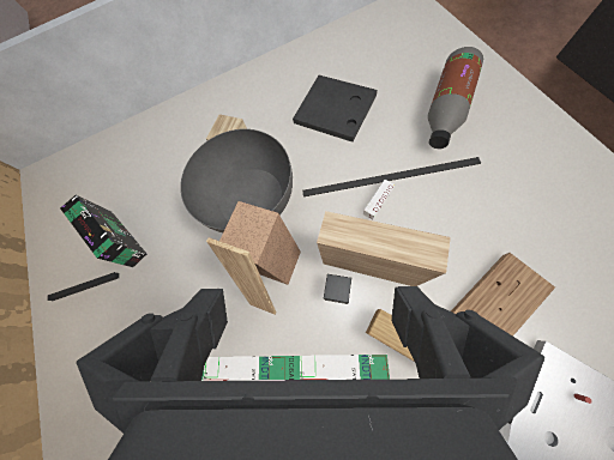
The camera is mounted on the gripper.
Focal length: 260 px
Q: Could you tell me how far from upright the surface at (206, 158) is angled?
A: 10 deg
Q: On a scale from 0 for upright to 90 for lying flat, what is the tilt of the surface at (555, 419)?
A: 90 deg
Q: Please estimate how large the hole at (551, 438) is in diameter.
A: 1.5 centimetres
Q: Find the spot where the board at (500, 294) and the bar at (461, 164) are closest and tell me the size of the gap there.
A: 15.3 centimetres
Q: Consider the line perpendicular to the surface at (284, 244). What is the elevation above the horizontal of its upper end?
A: 0 deg
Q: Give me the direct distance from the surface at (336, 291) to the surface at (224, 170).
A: 28.7 centimetres
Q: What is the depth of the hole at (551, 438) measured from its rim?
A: 0.6 centimetres
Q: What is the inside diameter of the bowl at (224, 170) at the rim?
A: 16.8 centimetres
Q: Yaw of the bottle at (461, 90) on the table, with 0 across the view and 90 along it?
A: 67 deg
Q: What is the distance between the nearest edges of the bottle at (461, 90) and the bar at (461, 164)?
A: 2.4 centimetres
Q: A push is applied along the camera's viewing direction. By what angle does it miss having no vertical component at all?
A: 70 deg
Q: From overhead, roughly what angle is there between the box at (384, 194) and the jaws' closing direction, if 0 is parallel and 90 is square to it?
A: 54 deg
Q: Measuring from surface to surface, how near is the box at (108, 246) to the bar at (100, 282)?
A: 2.3 centimetres
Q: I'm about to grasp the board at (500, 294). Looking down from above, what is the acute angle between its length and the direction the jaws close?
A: 42 deg
